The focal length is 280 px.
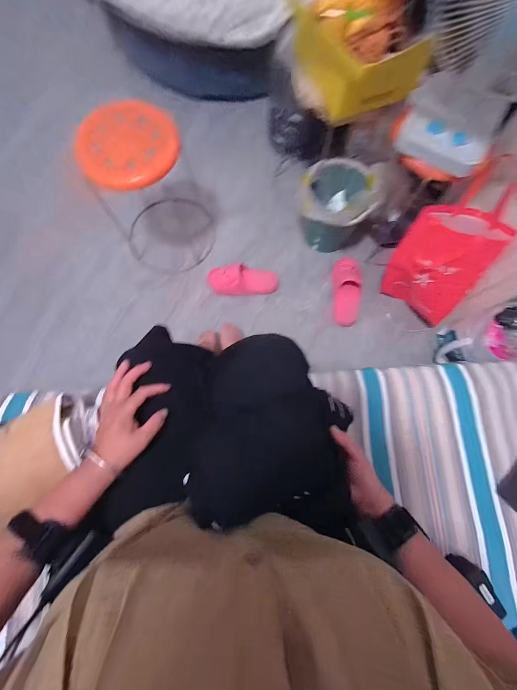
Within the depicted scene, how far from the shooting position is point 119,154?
2.452ft

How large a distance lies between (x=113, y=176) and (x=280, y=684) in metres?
0.973

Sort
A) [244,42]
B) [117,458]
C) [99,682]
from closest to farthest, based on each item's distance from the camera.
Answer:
[99,682]
[117,458]
[244,42]

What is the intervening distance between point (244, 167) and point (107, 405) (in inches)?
49.65

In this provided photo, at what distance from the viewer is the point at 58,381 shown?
3.441ft

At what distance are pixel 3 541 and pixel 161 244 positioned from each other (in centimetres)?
104.0

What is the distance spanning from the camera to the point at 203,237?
3.744 ft

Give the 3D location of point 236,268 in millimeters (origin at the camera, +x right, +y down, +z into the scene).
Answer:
(-84, -293, 1056)

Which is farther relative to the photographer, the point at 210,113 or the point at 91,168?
the point at 210,113

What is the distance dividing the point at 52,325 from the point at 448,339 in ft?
4.971

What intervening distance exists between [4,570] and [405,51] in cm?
117.5

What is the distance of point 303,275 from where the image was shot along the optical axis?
44.20 inches

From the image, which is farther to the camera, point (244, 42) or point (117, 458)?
point (244, 42)

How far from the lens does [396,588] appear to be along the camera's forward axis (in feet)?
0.682

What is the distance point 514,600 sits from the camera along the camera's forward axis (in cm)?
46.1

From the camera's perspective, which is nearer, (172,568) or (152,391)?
(172,568)

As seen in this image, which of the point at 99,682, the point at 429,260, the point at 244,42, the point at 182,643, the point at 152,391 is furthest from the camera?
the point at 244,42

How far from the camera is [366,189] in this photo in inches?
38.77

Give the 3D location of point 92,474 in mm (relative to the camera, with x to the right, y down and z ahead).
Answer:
(-207, 161, 344)

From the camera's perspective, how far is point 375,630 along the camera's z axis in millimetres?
177

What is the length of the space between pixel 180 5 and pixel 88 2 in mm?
731

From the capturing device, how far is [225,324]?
0.958 meters

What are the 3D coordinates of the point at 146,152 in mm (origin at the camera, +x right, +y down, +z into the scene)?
(-312, -535, 771)
